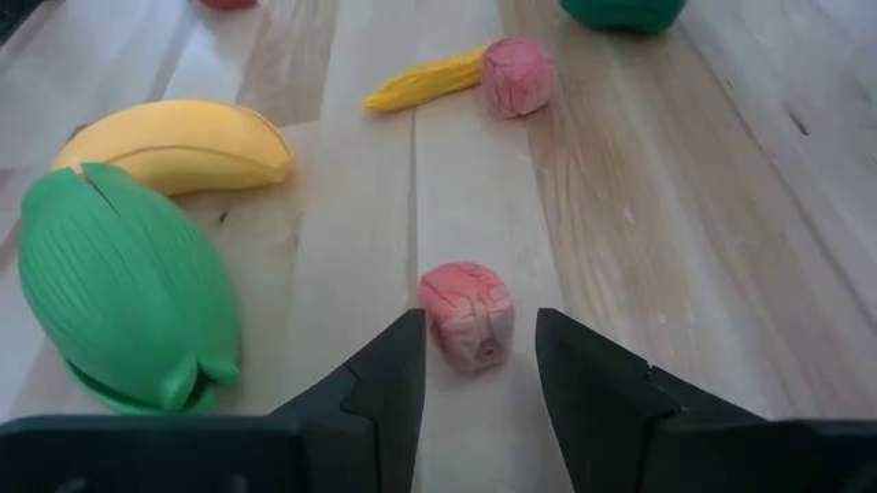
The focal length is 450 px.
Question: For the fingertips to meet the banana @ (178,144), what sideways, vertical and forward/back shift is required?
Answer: left: 10.5 cm, then up: 3.5 cm, then forward: 6.7 cm

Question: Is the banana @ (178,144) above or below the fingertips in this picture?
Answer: above

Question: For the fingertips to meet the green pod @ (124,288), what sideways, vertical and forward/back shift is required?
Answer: left: 9.1 cm, then up: 0.7 cm, then forward: 0.6 cm

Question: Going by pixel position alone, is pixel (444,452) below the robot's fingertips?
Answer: yes

